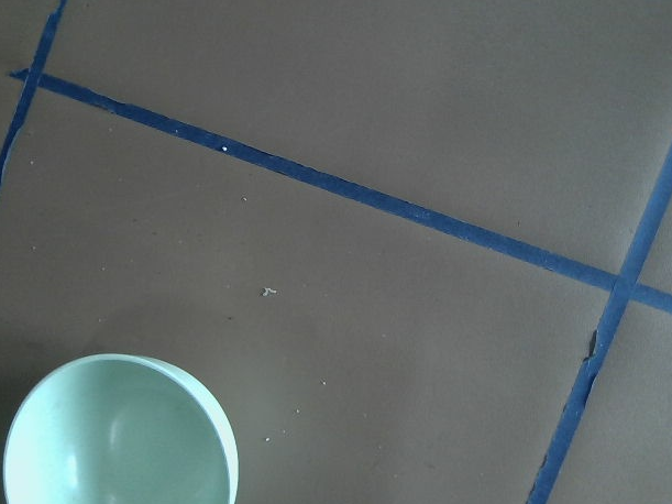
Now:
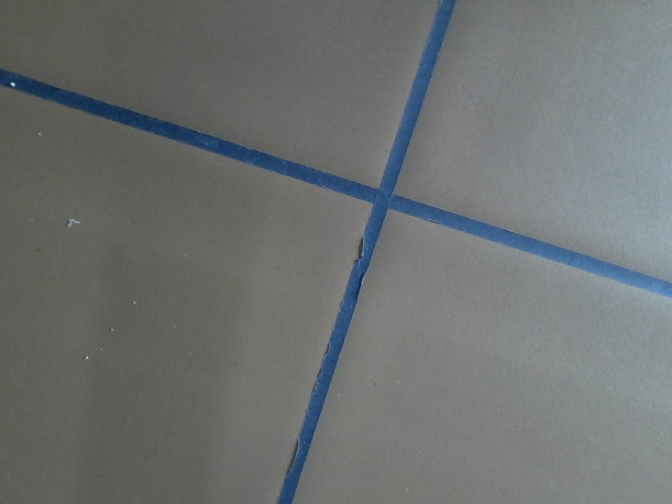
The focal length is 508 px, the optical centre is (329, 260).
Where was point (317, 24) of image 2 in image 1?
[552, 89]
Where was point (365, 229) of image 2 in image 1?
[599, 322]
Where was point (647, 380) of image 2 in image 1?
out of view
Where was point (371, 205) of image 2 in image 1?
[608, 294]
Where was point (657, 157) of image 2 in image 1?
out of view
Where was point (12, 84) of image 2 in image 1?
[224, 148]
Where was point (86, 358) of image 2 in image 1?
[266, 439]
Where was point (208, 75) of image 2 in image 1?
[425, 142]
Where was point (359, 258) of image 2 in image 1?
[589, 355]
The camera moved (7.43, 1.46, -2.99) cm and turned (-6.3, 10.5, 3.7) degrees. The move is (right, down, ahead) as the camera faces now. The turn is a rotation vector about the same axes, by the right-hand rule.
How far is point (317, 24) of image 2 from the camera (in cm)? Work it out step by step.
In image 1: (552, 89)
Lens distortion: small
Corrected for the turn = (552, 89) rotated by (6.3, -10.5, -3.7) degrees = (443, 25)
Shift in x = 443 - 317 = 126 px
Pixels from centre = 443 - 329 = 114 px
Depth = (focal length * move right - pixels from centre * move ahead) / shift = (508 * 7.43 - 114 * (-2.99)) / 126 = (3774.44 - (-340.86)) / 126 = 4115.3 / 126 = 32.7 cm
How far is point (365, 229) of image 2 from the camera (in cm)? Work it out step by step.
In image 1: (599, 322)
Lens distortion: small
Corrected for the turn = (599, 322) rotated by (6.3, -10.5, -3.7) degrees = (489, 250)
Shift in x = 489 - 365 = 124 px
Pixels from centre = 489 - 329 = 160 px
Depth = (focal length * move right - pixels from centre * move ahead) / shift = (508 * 7.43 - 160 * (-2.99)) / 124 = (3774.44 - (-478.4)) / 124 = 4252.84 / 124 = 34.3 cm
